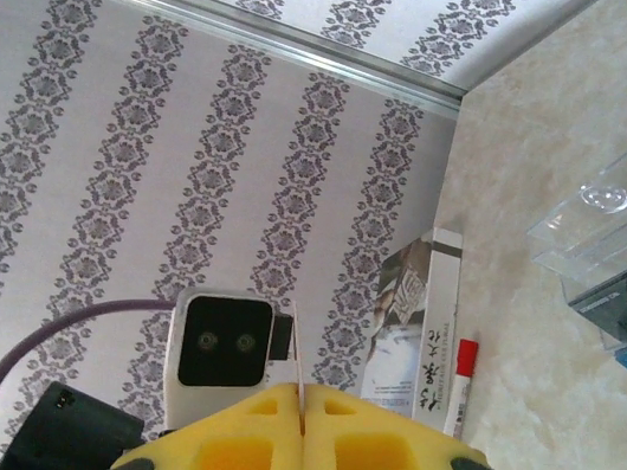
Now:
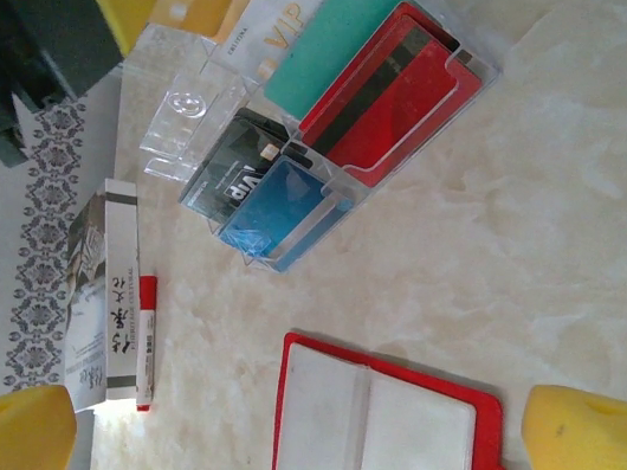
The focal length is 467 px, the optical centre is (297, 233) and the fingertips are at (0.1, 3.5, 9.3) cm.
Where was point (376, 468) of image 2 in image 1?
out of view
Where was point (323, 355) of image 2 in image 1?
out of view
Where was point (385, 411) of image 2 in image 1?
out of view
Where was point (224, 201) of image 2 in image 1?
out of view
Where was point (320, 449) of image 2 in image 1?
out of view
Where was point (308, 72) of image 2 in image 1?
out of view
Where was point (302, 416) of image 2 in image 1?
out of view
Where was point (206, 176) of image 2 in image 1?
[620, 288]
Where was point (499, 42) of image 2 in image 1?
out of view
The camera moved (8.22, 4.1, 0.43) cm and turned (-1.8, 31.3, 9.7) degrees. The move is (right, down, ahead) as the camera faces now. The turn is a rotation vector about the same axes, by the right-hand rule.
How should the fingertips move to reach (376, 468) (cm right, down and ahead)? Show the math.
In image 1: out of view, so can't triangulate
Depth by eye ≈ 24.7 cm
Right of the camera = (x - centre x) × depth / focal length = (376 - 297) × 24.7 / 467 = 4.2 cm
Down from the camera = (y - centre y) × depth / focal length = (468 - 233) × 24.7 / 467 = 12.4 cm
From the fingertips = (right, down, depth) - fingertips = (4.2, 12.4, 24.7) - (0.1, 3.5, 9.3) = (4.1, 8.9, 15.4) cm
Would closing now pinch that exact spot? no
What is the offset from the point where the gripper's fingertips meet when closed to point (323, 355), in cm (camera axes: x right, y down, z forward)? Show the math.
In image 1: out of view, so can't triangulate
Depth by eye ≈ 29.0 cm
Right of the camera = (x - centre x) × depth / focal length = (323 - 297) × 29.0 / 467 = 1.6 cm
Down from the camera = (y - centre y) × depth / focal length = (355 - 233) × 29.0 / 467 = 7.6 cm
From the fingertips = (right, down, depth) - fingertips = (1.6, 7.6, 29.0) - (0.1, 3.5, 9.3) = (1.5, 4.1, 19.7) cm
Would closing now pinch that exact spot? no
